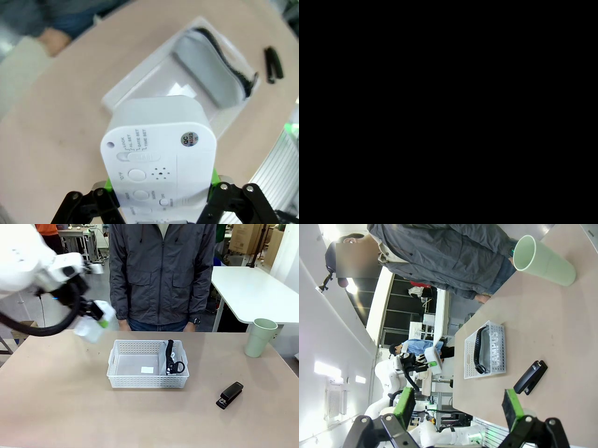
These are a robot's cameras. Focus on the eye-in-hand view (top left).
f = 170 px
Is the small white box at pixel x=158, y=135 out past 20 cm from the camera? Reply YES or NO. NO
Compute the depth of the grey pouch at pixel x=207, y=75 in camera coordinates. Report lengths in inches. 13.6 in
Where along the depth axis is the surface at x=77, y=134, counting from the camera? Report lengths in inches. 13.9 in
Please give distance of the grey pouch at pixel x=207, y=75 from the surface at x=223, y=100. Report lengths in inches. 2.7 in
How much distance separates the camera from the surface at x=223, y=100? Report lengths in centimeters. 35.5 cm
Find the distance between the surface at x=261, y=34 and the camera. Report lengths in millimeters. 441 mm
